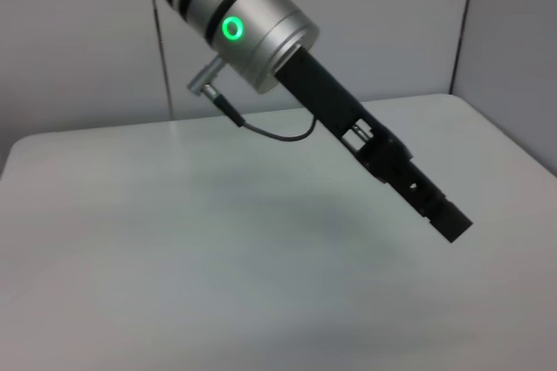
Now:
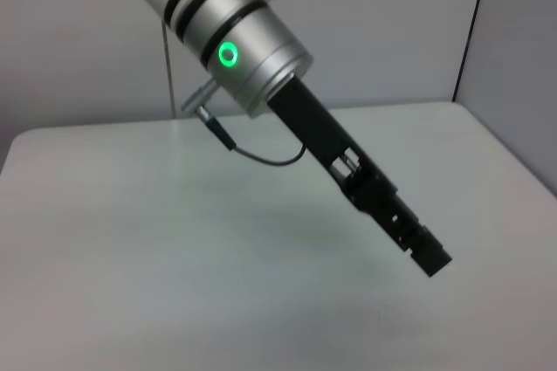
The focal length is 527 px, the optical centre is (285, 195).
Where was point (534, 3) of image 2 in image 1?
out of view
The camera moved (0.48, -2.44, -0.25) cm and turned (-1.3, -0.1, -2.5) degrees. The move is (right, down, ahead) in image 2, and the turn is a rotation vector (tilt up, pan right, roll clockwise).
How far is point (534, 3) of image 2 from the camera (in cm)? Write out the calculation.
Match in image 1: out of view, so can't triangulate
Estimated depth ≈ 66.1 cm
